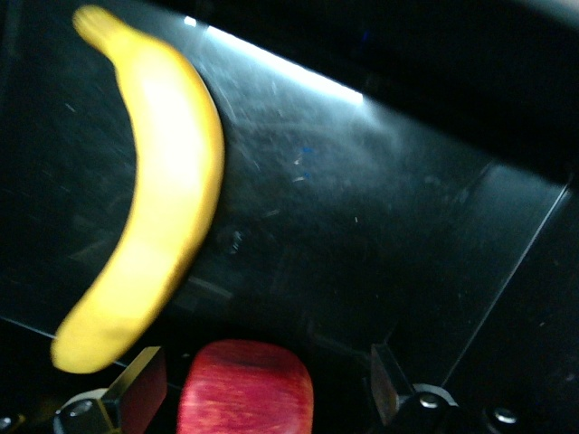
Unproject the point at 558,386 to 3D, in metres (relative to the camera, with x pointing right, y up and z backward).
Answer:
(0.116, -0.072, -0.152)

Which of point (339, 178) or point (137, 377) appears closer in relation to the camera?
point (137, 377)

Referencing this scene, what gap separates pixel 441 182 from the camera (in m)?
0.188

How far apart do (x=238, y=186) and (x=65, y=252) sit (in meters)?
0.115

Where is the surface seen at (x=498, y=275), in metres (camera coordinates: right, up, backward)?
(0.117, -0.031, -0.197)

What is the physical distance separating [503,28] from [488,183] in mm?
100

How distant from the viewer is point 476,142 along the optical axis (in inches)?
7.11

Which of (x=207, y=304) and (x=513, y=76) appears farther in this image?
(x=207, y=304)

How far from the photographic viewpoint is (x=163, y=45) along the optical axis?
0.527 feet

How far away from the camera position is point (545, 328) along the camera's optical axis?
16.7cm

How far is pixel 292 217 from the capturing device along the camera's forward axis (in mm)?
197

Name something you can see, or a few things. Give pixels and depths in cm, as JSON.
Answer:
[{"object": "red apple", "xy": [246, 387], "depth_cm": 17.0}]

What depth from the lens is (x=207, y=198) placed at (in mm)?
166

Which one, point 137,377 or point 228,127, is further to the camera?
point 228,127

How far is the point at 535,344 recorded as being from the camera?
0.554 ft

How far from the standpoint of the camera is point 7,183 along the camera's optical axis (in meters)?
0.202

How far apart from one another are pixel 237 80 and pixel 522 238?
0.176 m

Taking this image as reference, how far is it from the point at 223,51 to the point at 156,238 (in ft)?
0.330
